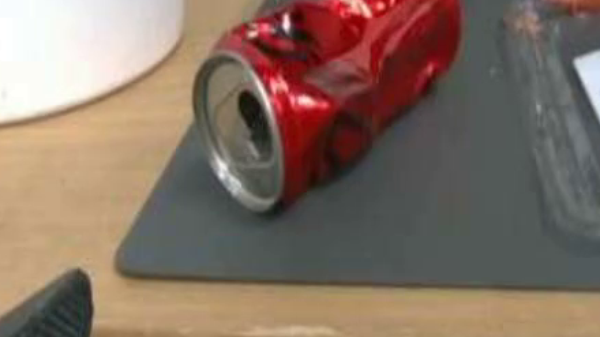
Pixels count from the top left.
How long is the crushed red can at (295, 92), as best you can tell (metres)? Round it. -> 0.14 metres
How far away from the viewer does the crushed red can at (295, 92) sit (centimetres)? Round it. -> 27 centimetres
